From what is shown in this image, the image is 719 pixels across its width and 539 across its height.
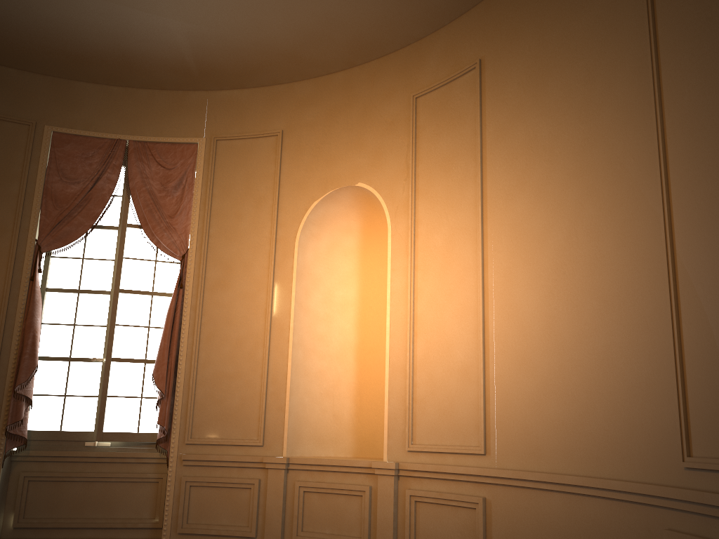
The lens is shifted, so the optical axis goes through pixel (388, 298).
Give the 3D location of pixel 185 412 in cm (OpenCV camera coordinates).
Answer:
(-173, 97, 530)

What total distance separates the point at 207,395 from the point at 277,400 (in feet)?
2.13

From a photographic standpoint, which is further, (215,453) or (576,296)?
(215,453)

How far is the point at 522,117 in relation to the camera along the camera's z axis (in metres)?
4.11

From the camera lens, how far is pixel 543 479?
3485mm

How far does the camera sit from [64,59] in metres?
5.50

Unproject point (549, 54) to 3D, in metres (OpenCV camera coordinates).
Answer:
(1.02, -1.55, 3.95)

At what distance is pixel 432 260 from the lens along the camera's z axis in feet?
15.2

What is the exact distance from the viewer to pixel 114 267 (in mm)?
5739

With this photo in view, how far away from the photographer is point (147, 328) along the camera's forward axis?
563 cm

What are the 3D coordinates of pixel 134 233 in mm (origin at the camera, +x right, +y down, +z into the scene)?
(-2347, -600, 5757)

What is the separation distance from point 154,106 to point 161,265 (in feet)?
5.04

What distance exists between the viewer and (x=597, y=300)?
10.9ft

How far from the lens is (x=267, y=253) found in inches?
216

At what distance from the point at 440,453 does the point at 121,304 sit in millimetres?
3228

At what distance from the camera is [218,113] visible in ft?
19.3

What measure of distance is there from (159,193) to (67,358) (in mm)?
1691

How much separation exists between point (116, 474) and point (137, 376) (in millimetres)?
849

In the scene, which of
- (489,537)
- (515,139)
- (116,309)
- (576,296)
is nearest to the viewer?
(576,296)

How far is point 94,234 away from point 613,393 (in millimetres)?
4823

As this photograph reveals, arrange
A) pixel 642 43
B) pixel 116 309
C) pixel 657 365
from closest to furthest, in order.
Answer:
1. pixel 657 365
2. pixel 642 43
3. pixel 116 309

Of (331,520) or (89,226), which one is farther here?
(89,226)
